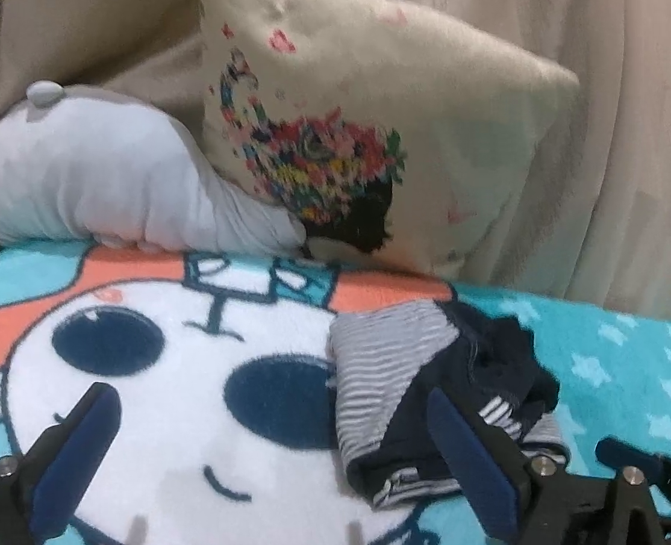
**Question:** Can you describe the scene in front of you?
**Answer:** A folded piece of dark and grey-striped clothing lies on a blanket printed with a big-eyed cartoon face and pale stars on turquoise. Behind it are a soft, pale grey stuffed item on the left and a beige pillow with a colorful floral print, set against beige draped fabric. Parts of my gripper show at the bottom of the view.

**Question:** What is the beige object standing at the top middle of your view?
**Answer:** A cushion with a colorful printed design

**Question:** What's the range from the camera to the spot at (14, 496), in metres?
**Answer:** Close to 0.04 m.

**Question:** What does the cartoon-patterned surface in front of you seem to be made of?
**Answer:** Soft, fuzzy fabric

